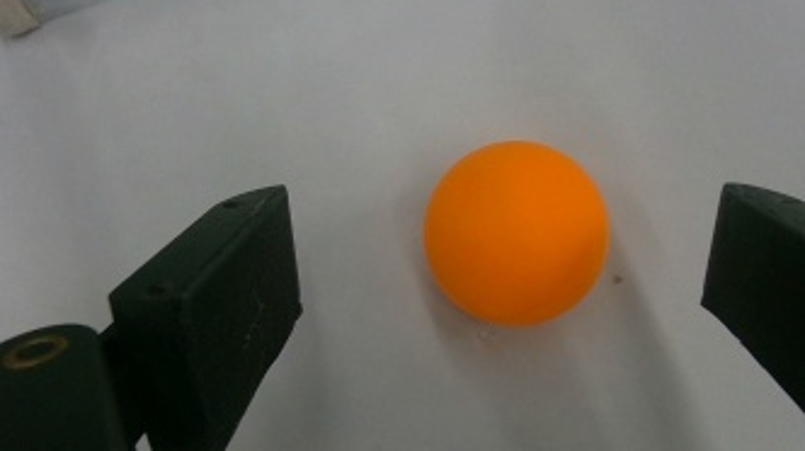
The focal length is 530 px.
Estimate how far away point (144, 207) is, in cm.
14.0
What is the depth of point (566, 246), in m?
0.104
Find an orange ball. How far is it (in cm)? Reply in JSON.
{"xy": [517, 214], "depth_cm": 10.2}
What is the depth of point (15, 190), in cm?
14.1
